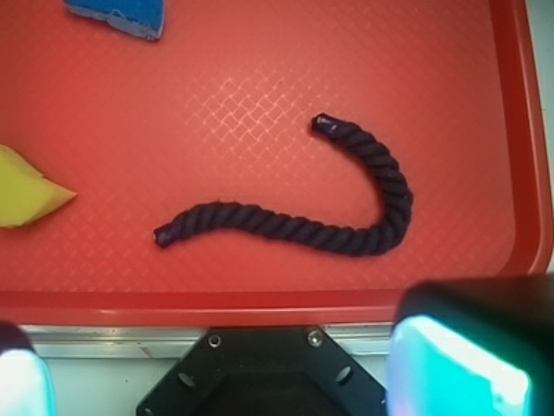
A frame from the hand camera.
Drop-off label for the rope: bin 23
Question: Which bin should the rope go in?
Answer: The rope should go in bin 23.

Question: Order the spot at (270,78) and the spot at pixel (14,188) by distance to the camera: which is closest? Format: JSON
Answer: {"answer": "spot at pixel (14,188)"}

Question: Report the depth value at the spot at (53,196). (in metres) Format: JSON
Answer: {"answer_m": 0.251}

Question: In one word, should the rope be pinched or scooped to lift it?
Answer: Pinched

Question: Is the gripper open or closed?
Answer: Wide open

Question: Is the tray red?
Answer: Yes, the tray is red.

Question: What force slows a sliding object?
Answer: Friction

